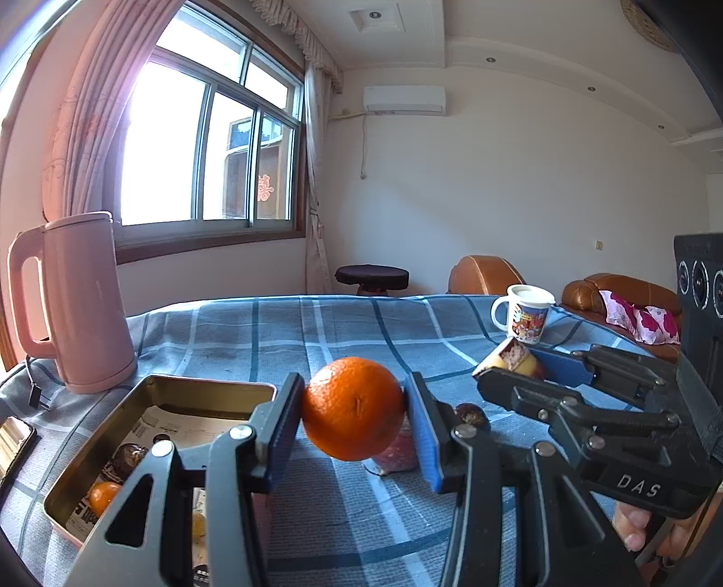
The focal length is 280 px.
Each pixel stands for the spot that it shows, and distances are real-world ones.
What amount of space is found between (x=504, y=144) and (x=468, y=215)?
0.836m

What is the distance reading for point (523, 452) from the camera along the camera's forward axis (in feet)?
0.217

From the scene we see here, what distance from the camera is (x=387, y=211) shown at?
8.084 ft

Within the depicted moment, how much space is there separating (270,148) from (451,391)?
2.237 meters

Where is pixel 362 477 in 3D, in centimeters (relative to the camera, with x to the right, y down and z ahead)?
(0.7, 13.5, 19.2)

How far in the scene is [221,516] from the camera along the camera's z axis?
44 millimetres

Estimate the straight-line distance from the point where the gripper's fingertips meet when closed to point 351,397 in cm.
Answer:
3.2

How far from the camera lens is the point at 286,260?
7.186 ft

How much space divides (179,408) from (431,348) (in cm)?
37.0

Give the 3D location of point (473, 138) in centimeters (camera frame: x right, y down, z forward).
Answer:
(112.3, -159.1, 204.8)

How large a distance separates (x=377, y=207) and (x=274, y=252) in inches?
42.82

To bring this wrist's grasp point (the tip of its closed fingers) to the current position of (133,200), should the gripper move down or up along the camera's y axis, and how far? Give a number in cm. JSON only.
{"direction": "up", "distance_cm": 52.1}

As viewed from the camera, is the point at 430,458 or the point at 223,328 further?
the point at 223,328

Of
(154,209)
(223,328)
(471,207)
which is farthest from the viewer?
(471,207)

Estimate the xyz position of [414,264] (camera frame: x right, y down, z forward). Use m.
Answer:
(0.568, -0.413, 2.533)

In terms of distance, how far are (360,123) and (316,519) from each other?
114.45 inches

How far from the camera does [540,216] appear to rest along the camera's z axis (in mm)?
2069

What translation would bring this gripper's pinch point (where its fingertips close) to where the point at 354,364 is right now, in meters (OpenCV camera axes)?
(0.000, -0.012, -0.020)

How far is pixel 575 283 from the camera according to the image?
1.975 metres

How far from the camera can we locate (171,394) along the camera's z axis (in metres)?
0.235

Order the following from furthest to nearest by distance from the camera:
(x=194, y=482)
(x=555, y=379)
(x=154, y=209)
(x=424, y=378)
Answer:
1. (x=154, y=209)
2. (x=424, y=378)
3. (x=555, y=379)
4. (x=194, y=482)

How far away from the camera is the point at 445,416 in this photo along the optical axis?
87 mm

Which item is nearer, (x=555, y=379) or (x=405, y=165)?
(x=555, y=379)

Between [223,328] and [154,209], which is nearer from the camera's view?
[223,328]

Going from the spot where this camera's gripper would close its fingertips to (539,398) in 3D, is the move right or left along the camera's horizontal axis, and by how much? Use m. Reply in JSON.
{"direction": "right", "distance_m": 0.082}

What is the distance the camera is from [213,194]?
1.413 m

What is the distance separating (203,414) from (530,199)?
2810mm
